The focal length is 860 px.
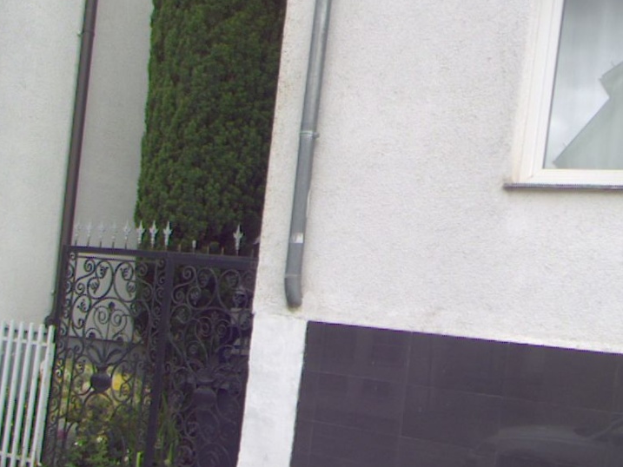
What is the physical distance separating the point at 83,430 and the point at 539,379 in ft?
12.7

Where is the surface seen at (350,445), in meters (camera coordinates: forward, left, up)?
(5.02, -0.24, -1.22)

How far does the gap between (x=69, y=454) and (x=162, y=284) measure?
1.52 metres

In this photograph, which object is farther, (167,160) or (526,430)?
(167,160)

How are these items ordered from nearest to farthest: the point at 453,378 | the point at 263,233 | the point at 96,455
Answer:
the point at 453,378 → the point at 96,455 → the point at 263,233

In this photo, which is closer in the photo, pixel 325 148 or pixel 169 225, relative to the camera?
pixel 325 148

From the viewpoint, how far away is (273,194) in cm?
567

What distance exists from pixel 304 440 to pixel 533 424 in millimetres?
1452

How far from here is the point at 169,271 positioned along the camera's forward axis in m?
6.47

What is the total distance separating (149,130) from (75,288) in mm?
1584

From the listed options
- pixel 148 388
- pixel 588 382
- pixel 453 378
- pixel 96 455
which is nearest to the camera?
pixel 588 382

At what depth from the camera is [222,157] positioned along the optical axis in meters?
6.49

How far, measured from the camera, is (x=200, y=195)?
21.1 feet

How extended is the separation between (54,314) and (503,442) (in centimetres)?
447

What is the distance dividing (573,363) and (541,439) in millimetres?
433

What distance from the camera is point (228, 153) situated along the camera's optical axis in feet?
21.5

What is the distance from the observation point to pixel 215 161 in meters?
6.48

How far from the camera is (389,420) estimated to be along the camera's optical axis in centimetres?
493

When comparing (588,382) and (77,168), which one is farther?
(77,168)

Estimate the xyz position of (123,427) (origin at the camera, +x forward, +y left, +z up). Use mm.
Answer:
(6515, 1431, -1425)

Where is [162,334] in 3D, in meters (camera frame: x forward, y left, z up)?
(6.48, 1.12, -0.74)

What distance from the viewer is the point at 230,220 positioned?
21.3 feet

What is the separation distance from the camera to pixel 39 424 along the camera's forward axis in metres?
7.22
